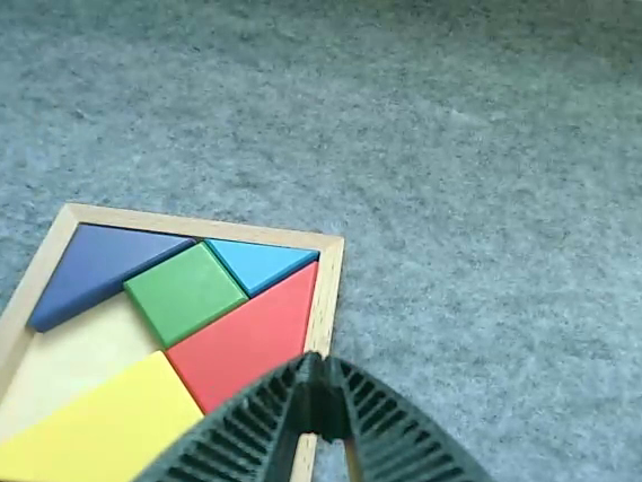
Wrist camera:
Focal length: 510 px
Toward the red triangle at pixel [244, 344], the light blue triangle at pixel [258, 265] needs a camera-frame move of 0.2 cm left, 2.9 cm down and 1.9 cm back.
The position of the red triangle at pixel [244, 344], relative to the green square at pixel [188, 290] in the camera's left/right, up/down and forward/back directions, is 2.3 cm right, 1.9 cm down and 1.0 cm back.
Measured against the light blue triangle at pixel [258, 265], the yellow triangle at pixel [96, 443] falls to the left in the image.
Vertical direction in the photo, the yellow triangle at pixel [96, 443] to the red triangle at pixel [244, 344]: up.
